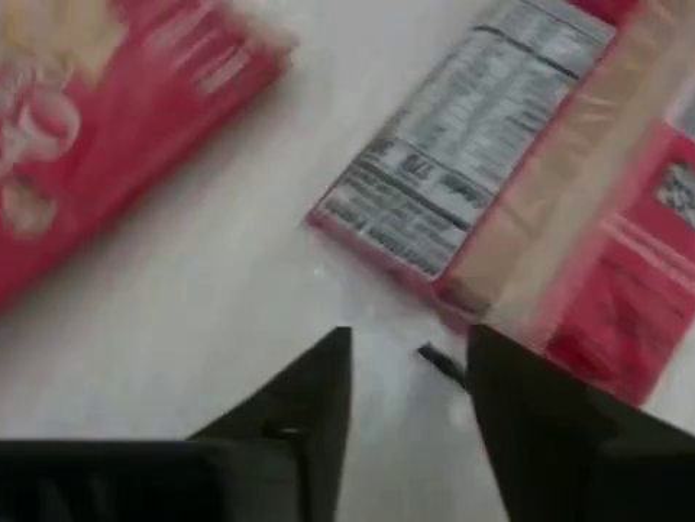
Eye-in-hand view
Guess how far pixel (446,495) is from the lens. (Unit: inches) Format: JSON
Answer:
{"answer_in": 4.5}
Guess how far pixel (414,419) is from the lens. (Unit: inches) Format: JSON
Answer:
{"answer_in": 4.7}
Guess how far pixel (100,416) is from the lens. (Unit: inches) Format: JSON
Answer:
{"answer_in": 4.6}
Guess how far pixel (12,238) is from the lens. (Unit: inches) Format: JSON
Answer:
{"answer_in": 4.5}
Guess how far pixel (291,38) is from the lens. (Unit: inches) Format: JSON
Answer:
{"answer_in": 6.2}
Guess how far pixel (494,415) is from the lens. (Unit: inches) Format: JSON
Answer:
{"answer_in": 3.4}
